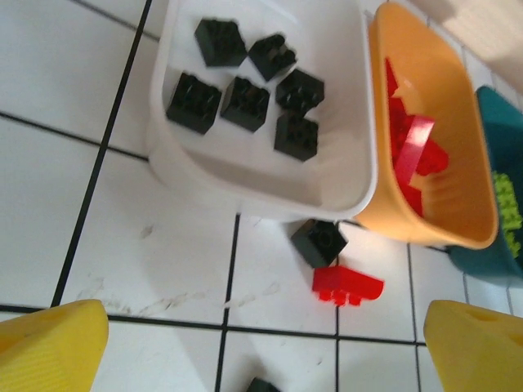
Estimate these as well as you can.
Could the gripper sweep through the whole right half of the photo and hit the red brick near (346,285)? Yes.
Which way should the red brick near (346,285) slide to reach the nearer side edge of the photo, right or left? Right.
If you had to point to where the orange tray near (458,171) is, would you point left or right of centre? Right.
